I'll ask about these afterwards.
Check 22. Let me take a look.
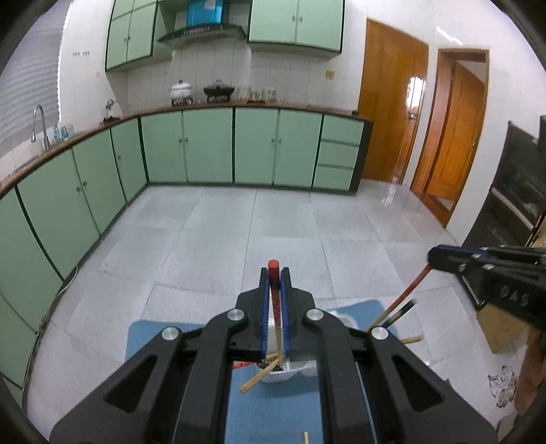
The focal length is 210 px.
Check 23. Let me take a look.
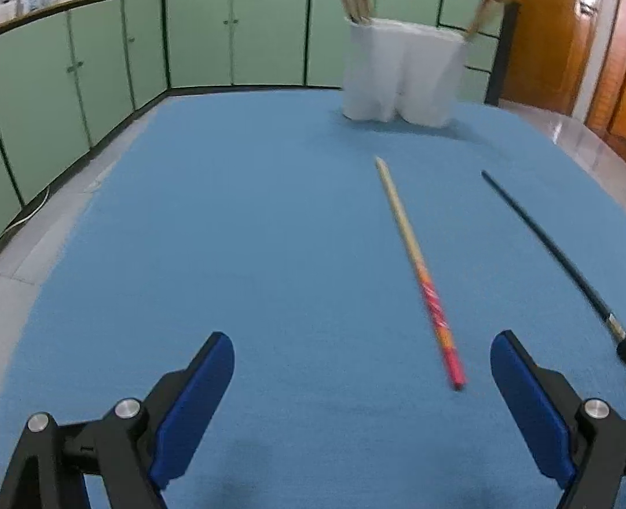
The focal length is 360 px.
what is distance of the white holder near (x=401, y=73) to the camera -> 1.2ft
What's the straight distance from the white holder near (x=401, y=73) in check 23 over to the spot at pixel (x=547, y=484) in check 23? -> 1.4ft
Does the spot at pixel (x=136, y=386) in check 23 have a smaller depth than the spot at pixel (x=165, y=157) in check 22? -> yes
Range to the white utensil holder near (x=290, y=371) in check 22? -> 0.7ft
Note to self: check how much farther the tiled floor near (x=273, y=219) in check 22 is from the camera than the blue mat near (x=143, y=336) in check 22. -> 4.2ft
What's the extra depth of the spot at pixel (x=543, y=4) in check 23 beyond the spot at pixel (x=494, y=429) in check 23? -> 5.1ft
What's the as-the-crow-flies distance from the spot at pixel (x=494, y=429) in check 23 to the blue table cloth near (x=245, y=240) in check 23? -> 0.6ft
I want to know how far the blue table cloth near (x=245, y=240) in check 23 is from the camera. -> 0.8ft
